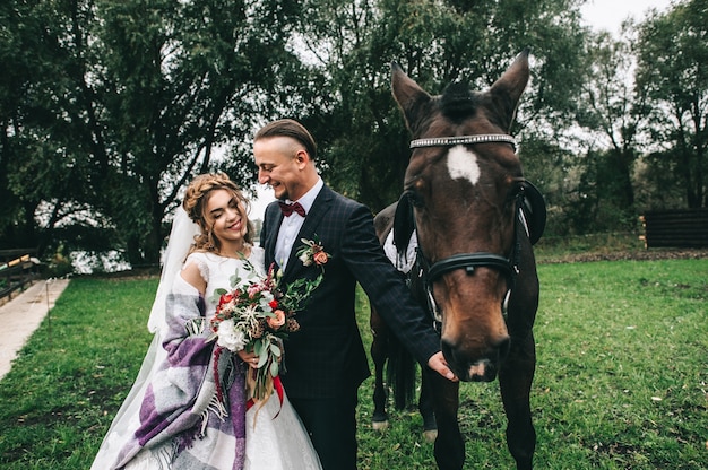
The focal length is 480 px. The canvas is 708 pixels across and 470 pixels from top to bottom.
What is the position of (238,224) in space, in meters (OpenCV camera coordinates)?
(-0.68, -0.06, 2.85)

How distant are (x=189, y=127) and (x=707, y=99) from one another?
27641 mm

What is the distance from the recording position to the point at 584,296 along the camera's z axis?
11000 mm

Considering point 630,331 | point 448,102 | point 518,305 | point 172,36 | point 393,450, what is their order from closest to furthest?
point 448,102 → point 518,305 → point 393,450 → point 630,331 → point 172,36

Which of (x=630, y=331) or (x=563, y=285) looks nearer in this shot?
(x=630, y=331)

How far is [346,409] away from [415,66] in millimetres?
17934

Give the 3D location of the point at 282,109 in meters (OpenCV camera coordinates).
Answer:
(-3.13, -5.50, 21.06)

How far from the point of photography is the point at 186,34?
16594mm

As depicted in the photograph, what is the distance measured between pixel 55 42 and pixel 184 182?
286 inches

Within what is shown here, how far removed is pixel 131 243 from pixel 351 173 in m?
10.8

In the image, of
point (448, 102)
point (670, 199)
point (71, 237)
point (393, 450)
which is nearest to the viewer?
point (448, 102)

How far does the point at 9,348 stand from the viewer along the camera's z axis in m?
8.00

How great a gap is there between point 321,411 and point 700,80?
3096 cm

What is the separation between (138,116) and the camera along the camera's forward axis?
709 inches

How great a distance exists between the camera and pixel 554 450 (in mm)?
4160

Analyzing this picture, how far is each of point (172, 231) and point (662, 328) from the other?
25.5 feet

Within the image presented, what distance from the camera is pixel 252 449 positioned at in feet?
8.45

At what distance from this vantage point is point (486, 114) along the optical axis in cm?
235

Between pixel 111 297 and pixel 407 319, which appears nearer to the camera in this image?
pixel 407 319

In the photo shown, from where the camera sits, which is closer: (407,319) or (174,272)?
(407,319)

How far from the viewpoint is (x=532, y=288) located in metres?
2.97

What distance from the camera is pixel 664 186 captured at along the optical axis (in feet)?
94.0

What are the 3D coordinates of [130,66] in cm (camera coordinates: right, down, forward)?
(-799, -605, 1728)
